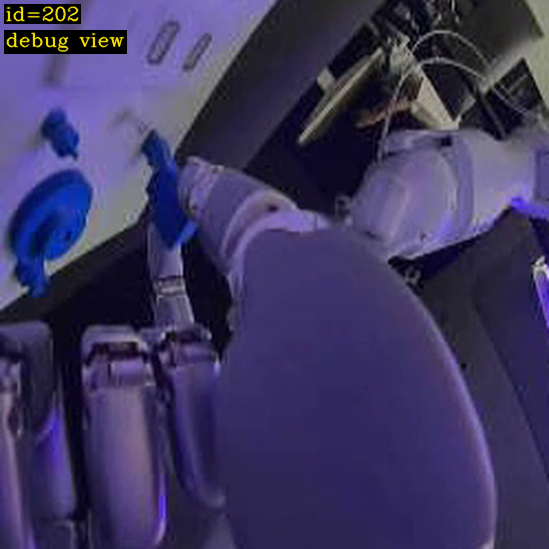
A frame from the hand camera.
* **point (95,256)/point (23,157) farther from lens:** Point (95,256)
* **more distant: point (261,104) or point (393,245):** Point (261,104)
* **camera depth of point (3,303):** 0.171 m
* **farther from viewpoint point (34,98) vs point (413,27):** Point (413,27)
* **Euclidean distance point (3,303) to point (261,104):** 0.377 m
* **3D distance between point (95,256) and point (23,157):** 0.230 m
